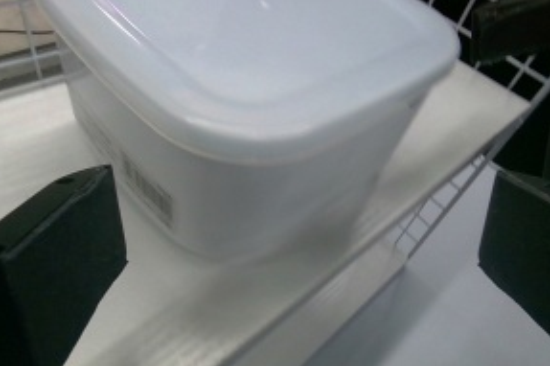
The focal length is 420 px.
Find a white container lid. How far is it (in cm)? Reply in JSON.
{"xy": [303, 69], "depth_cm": 12.4}
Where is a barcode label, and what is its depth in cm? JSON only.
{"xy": [148, 190], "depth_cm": 14.2}
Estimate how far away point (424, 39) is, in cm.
14.9
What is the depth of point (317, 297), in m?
0.358
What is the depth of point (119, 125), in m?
0.140
